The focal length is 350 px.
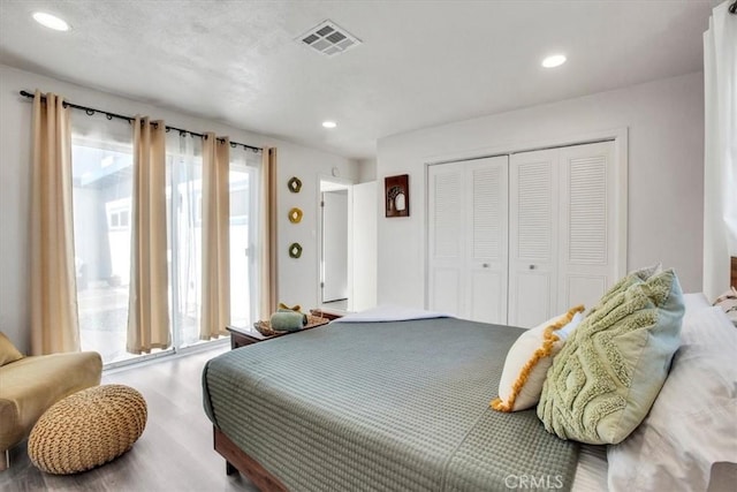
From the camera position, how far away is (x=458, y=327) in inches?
87.8

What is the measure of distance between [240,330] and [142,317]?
135cm

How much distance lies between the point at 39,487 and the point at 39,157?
2.26 m

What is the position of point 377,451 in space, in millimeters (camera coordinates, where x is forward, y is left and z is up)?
(1012, -25, -599)

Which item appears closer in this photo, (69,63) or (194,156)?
(69,63)

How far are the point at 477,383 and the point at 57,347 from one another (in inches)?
123

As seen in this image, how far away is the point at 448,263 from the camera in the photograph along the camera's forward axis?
3902 millimetres

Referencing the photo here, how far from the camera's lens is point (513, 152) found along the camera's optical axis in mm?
3449

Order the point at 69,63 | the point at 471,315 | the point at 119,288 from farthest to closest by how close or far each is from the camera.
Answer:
the point at 471,315, the point at 119,288, the point at 69,63

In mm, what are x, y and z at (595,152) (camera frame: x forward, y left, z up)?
(3035, -1994, 818)

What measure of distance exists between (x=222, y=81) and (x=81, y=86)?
123 centimetres

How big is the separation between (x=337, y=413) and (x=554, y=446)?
0.64m

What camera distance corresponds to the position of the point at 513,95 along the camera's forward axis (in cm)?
305

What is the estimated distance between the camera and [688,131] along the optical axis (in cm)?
265

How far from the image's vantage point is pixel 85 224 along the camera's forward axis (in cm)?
293

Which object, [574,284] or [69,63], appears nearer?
[69,63]

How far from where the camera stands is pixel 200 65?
2508mm

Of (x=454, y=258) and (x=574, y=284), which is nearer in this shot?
(x=574, y=284)

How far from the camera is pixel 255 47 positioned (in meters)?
2.27

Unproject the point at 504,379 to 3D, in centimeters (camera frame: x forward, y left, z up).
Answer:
(118, -46, -45)

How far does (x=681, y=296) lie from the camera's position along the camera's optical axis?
0.93 meters

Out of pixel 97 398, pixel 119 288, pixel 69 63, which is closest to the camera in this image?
pixel 97 398

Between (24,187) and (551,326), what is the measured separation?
364cm
